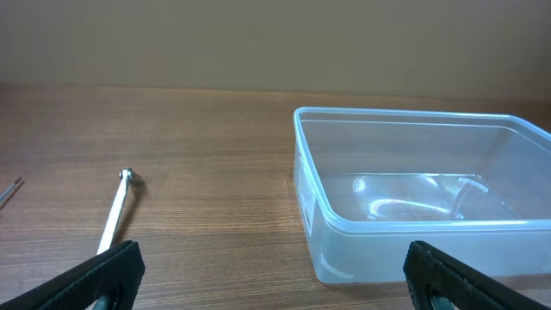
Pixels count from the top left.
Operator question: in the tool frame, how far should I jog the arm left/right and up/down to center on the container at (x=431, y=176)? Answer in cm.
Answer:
Right: 22.6 cm, then down: 13.3 cm
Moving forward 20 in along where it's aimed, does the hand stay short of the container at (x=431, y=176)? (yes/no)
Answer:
No
